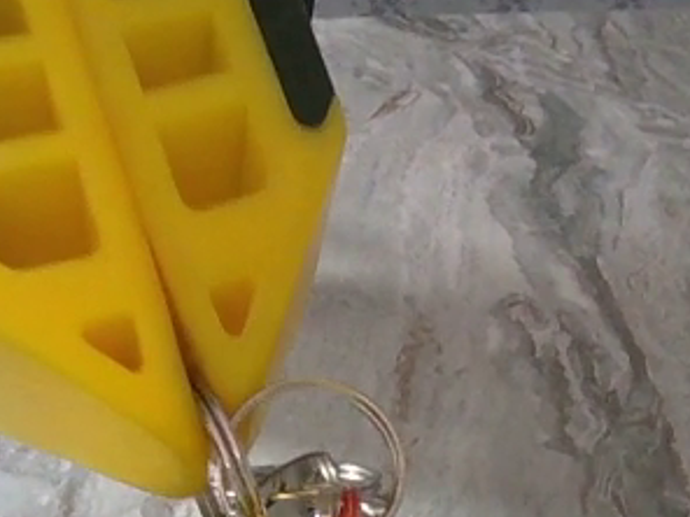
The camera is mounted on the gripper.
Out of the surface at <423, 292> and the surface at <173, 131>, the one further from the camera is the surface at <423, 292>.
The camera is separated from the surface at <534, 206> by 562 millimeters.
The actual distance between the surface at <534, 206> and the surface at <674, 315> is close to 107 millimeters.
